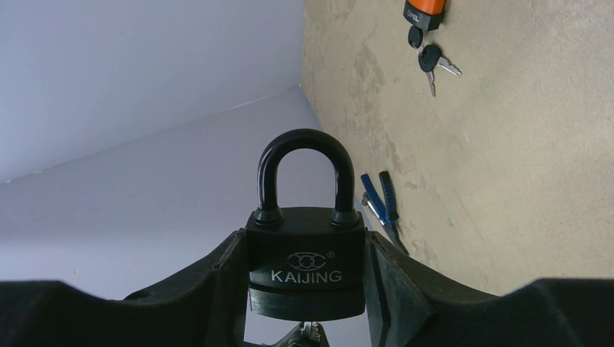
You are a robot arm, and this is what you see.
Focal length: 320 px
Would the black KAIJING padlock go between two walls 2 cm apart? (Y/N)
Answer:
N
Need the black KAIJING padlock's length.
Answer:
8.7 cm
